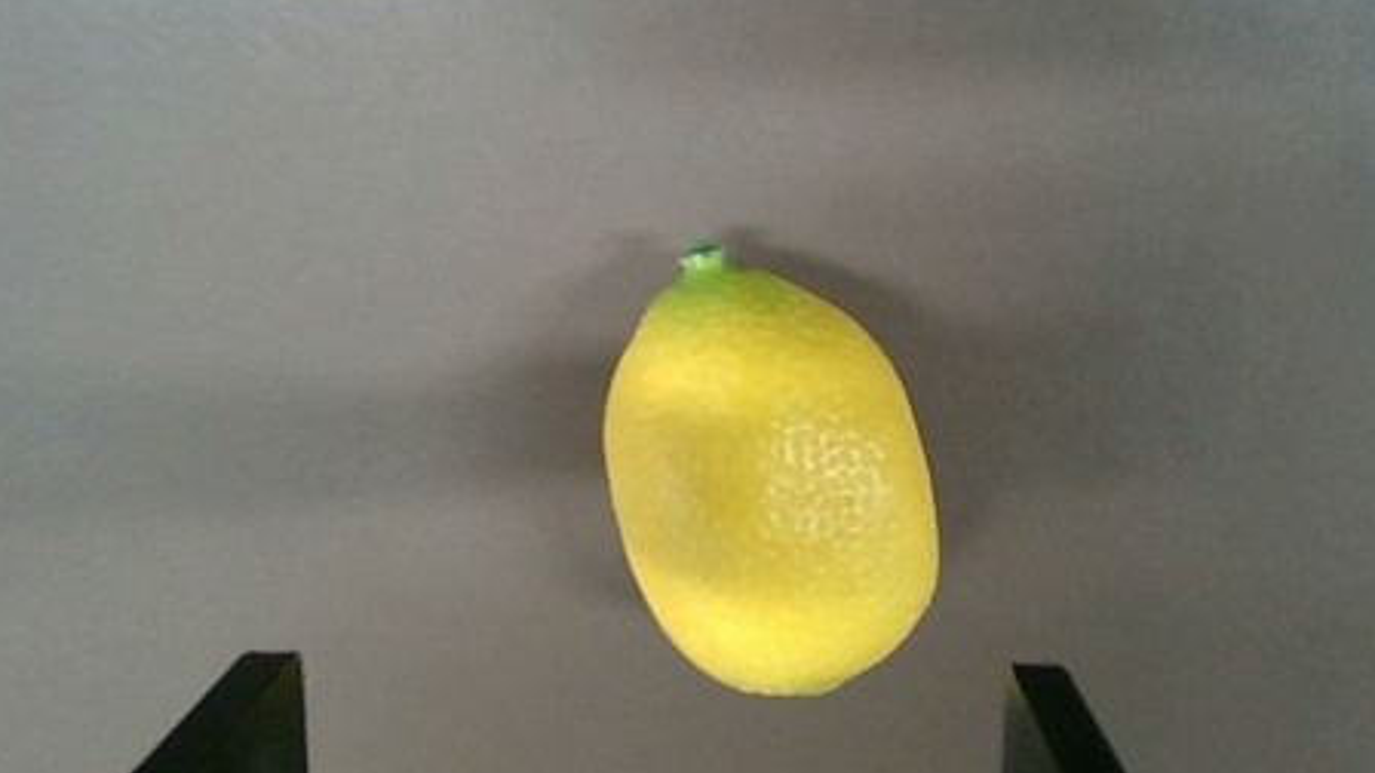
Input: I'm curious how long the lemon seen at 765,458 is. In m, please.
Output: My estimate is 0.089 m.
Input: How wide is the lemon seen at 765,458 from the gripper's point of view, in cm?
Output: Looks like 5.9 cm.
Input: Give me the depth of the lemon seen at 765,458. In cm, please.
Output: Somewhere near 21.4 cm.
